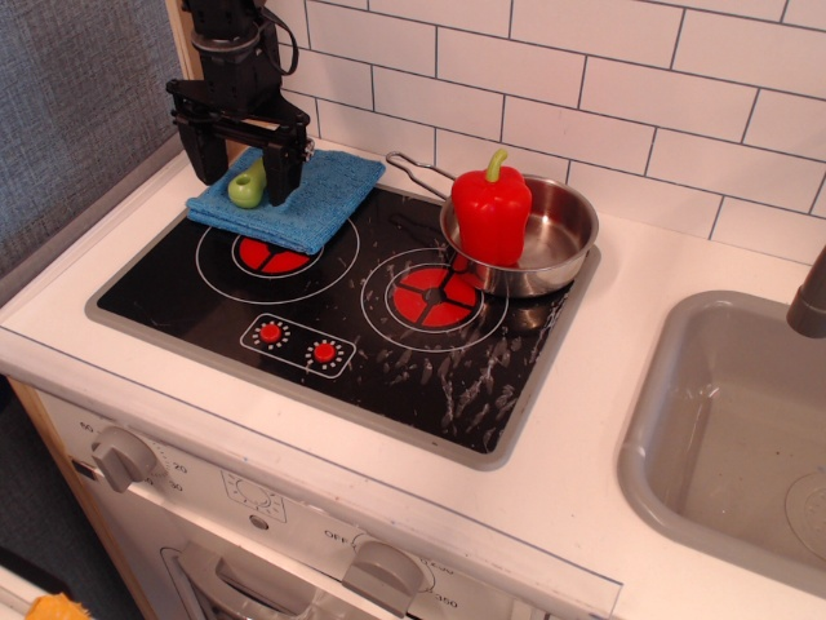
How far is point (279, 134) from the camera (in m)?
0.495
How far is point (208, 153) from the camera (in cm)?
53.3
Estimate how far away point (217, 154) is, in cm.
54.4
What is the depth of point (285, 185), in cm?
51.7
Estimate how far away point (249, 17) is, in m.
0.458
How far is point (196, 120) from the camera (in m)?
0.515
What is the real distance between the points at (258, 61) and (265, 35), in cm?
1.6
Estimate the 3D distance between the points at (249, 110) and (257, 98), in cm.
1.0
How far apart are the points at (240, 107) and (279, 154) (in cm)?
3.6
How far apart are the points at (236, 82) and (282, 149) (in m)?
0.048
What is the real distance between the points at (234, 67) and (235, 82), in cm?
1.0
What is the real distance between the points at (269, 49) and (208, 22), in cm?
4.9
